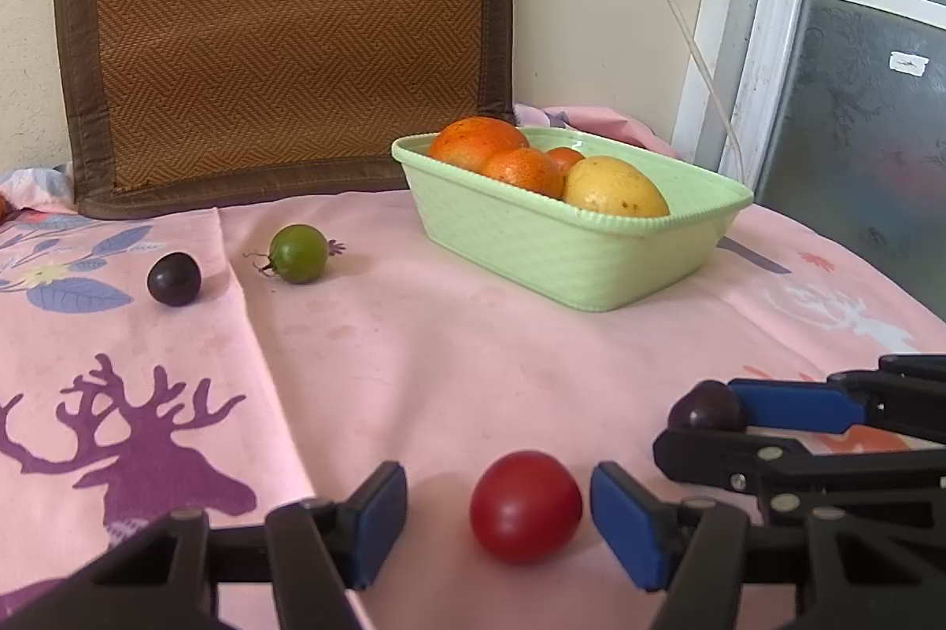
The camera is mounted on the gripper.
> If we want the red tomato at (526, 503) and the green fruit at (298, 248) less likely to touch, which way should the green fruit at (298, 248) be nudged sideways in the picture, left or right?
left
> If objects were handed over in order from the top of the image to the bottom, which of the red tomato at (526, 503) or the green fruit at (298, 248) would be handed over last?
the red tomato
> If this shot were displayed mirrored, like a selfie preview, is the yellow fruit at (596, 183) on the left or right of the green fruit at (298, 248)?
left
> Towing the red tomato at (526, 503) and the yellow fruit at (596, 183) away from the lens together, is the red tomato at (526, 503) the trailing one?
yes
